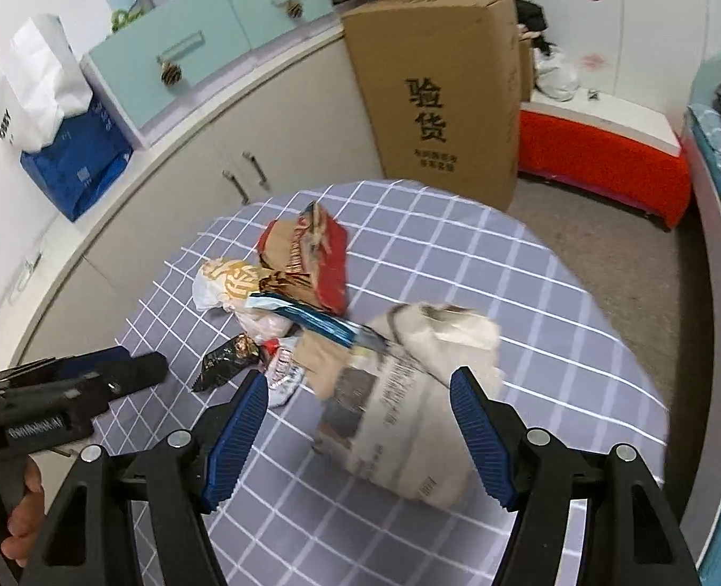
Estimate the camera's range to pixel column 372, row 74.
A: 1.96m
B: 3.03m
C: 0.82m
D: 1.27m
C: 0.82m
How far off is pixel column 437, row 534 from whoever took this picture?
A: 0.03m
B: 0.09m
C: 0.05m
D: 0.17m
D: 0.17m
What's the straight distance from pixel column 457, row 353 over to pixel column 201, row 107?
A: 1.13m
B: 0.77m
B: 0.77m
